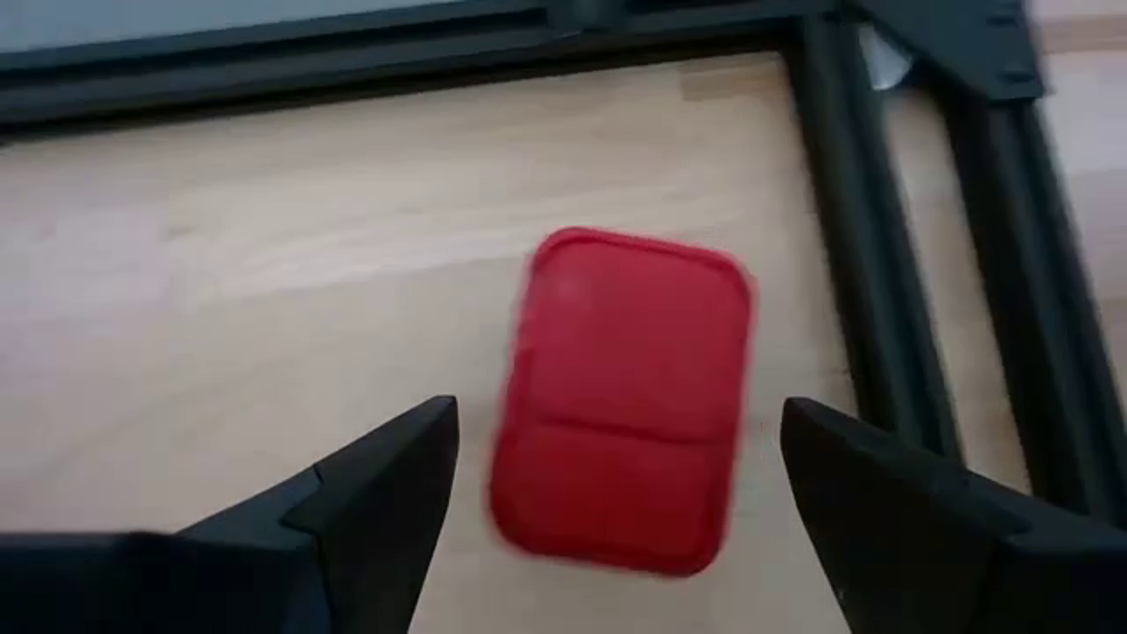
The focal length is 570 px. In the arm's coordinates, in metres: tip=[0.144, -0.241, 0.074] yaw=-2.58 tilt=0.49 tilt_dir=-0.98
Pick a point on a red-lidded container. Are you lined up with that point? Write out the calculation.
Red-lidded container: pixel (624, 398)
Spot straight below the gripper: (619, 416)
Gap right in the picture ≈ 0.001 m
Gap up in the picture ≈ 0.003 m
Picture right, in the arm's axes = (cos(yaw), sin(yaw)) = (cos(-2.58), sin(-2.58)) = (-0.846, -0.533)
Picture up, in the arm's axes = (-sin(yaw), cos(yaw)) = (0.533, -0.846)
Move = gap right × picture right + gap up × picture up = 0.001 × (-0.846, -0.533) + 0.003 × (0.533, -0.846) = (0.001, -0.003) m
Target = tip + move = (0.144, -0.241) + (0.001, -0.003) = (0.145, -0.244) m
Length of the move = √(0.001² + (-0.003)²) = 0.003 m
Lined up (within 0.02 m)? 0.003 < 0.02, so yes
